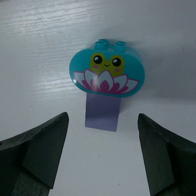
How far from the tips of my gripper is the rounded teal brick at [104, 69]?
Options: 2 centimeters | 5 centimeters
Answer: 5 centimeters
